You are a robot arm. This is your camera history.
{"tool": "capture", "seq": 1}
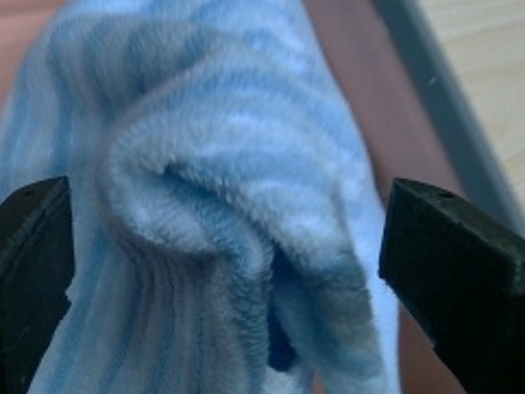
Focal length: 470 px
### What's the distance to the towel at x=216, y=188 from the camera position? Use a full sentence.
The distance between the lens and the towel at x=216, y=188 is 0.10 m.

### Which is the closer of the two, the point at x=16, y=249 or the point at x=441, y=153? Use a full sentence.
Comparing the point at x=16, y=249 with the point at x=441, y=153, the nearer to the camera is the point at x=16, y=249.

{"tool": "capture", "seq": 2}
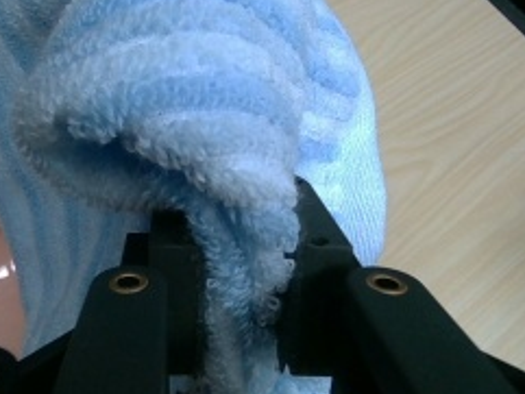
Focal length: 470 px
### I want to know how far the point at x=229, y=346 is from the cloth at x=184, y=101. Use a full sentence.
From the point at x=229, y=346 to the cloth at x=184, y=101 it is 0.04 m.

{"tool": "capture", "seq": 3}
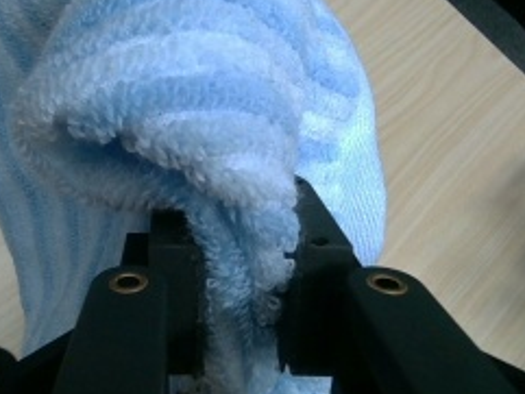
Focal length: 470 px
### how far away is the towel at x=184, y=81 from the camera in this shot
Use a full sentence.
The camera sees the towel at x=184, y=81 at a depth of 0.08 m.

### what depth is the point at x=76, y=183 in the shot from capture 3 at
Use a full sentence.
The camera sees the point at x=76, y=183 in the shot from capture 3 at a depth of 0.09 m.

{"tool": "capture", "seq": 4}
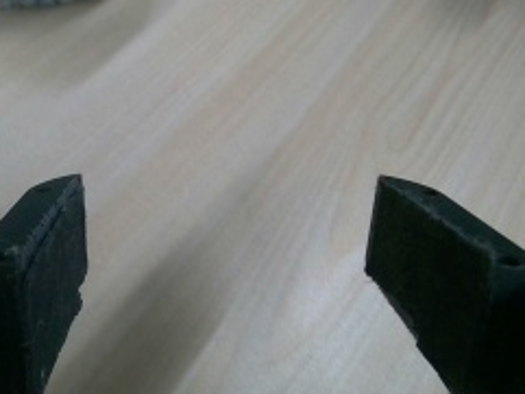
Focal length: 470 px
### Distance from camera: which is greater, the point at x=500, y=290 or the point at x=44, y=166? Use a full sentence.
Out of the point at x=500, y=290 and the point at x=44, y=166, the one further from the camera is the point at x=44, y=166.

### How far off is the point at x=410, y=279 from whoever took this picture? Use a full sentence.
The distance from the camera to the point at x=410, y=279 is 0.09 m.

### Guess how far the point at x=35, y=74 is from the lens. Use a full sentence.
The point at x=35, y=74 appears at a camera distance of 0.15 m.

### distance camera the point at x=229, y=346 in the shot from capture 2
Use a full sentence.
The distance between the camera and the point at x=229, y=346 in the shot from capture 2 comes out to 0.08 m.

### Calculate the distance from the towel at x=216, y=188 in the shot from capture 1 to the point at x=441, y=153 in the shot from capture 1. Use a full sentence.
The straight-line distance between the towel at x=216, y=188 in the shot from capture 1 and the point at x=441, y=153 in the shot from capture 1 is 0.08 m.

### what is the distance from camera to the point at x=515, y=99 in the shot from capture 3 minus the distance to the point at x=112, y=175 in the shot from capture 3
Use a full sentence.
Relative to the camera, the point at x=515, y=99 in the shot from capture 3 is deeper than the point at x=112, y=175 in the shot from capture 3 by 0.36 m.

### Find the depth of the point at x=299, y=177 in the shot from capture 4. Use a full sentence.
The distance from the camera to the point at x=299, y=177 in the shot from capture 4 is 0.17 m.

